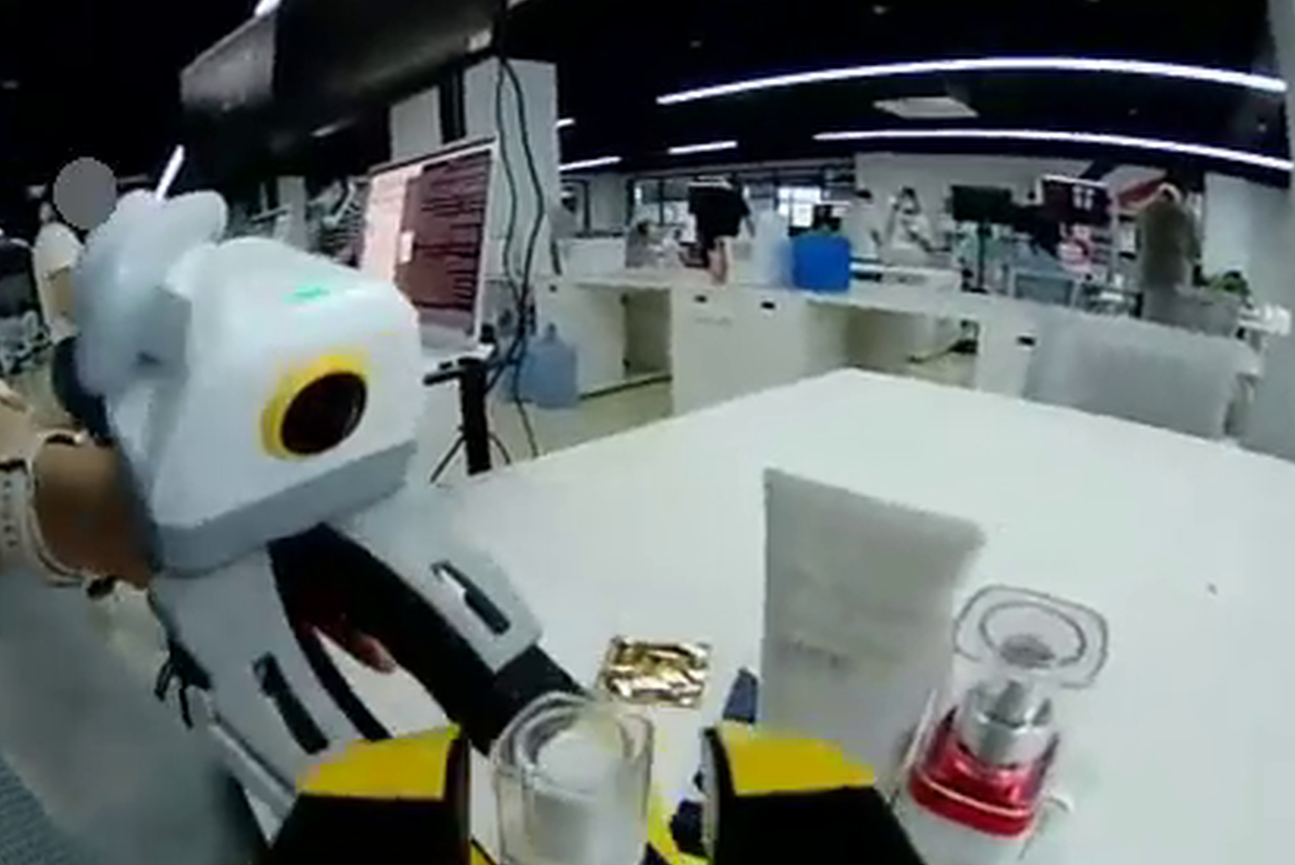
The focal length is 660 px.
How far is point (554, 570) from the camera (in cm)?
51.1
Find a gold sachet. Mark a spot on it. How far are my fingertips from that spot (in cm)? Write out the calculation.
Where the fingertips would meet: pixel (643, 706), depth ≈ 12.8 cm
Gold sachet: pixel (655, 668), depth ≈ 38.1 cm
Forward = object depth − fingertip depth = 38.1 − 12.8 = 25.3 cm
Right of the fingertips ≈ 2.9 cm
Down from the fingertips ≈ 8.5 cm
Distance = √(forward² + right² + down²) = √(25.3² + 2.9² + 8.5²) = 26.8 cm
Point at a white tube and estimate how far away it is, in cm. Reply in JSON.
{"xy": [859, 611], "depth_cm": 14.9}
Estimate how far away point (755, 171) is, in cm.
537.4
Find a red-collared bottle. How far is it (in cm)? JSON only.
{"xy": [997, 728], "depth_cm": 12.1}
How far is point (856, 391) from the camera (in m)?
1.03
